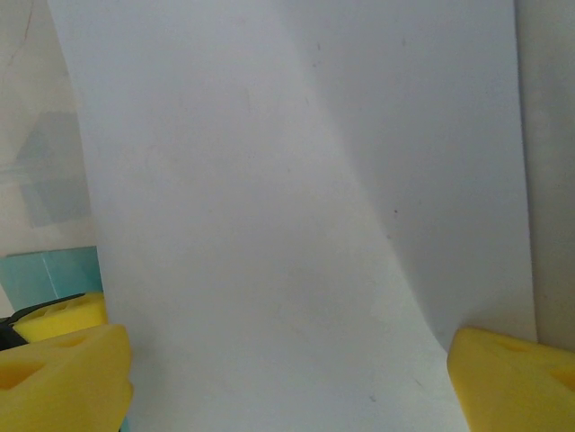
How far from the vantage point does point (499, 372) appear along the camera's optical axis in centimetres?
7.4

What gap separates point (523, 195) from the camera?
0.244ft

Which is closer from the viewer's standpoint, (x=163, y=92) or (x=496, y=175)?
(x=496, y=175)

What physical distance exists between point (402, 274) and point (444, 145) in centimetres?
3.6

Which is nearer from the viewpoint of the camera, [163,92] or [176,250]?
[163,92]

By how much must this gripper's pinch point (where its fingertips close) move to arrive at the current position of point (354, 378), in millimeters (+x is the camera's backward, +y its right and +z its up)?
(-23, 22, -21)

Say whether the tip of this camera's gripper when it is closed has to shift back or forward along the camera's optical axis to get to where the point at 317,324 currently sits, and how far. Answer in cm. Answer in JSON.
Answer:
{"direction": "forward", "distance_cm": 2.8}

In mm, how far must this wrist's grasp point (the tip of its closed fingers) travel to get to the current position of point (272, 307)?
41

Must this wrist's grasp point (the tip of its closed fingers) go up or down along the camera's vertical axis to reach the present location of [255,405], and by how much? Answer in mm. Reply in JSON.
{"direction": "down", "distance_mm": 52}

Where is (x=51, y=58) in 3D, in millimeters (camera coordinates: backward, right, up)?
(-208, -139, 93)

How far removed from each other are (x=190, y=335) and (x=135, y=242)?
0.189 feet

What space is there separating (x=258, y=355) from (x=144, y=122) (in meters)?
0.115

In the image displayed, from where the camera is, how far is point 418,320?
0.097m

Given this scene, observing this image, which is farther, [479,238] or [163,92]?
[163,92]

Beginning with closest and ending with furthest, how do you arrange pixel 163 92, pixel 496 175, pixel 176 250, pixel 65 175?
1. pixel 496 175
2. pixel 163 92
3. pixel 176 250
4. pixel 65 175

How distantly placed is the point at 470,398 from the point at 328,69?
9.1 centimetres

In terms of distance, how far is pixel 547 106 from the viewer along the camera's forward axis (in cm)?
6.8

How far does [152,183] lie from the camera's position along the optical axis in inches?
6.57

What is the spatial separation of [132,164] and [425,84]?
5.63 inches

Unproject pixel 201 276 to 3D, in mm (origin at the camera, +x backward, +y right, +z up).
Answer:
(-160, -38, -27)

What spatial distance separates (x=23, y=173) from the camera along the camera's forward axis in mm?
301

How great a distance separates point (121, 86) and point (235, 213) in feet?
0.291

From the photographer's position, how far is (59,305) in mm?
210

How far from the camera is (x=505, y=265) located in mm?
80

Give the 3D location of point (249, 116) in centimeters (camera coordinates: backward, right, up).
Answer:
(-11.9, -1.2, 3.3)

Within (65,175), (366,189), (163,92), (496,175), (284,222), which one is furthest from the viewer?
(65,175)

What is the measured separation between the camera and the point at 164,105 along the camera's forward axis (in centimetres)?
14.7
